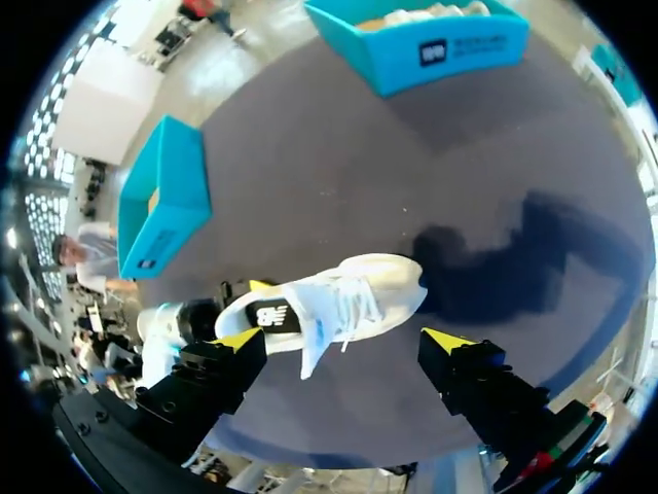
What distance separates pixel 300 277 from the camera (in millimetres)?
335

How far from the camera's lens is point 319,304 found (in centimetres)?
21.0

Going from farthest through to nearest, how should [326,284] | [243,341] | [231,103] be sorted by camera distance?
[231,103]
[326,284]
[243,341]

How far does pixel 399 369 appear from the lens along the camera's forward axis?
0.284 meters

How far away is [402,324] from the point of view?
0.286 meters

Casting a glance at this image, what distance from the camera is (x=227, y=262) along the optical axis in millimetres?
385

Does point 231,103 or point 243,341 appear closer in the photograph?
point 243,341

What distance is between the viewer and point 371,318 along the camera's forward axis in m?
0.220

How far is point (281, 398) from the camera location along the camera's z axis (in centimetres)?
34.4

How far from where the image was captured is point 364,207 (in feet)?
1.007

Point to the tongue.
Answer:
[315,346]

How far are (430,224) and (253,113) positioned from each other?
0.436m

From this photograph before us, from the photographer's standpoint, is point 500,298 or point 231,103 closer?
point 500,298

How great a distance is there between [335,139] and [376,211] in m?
0.143

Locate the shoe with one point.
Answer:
[340, 298]

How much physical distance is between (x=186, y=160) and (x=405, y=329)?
56.3 centimetres

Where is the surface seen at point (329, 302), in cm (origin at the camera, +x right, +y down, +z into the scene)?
(-1.4, 5.0, 21.7)

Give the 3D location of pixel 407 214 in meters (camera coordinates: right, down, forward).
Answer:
(0.089, -0.053, 0.288)

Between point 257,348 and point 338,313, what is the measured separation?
0.433 ft
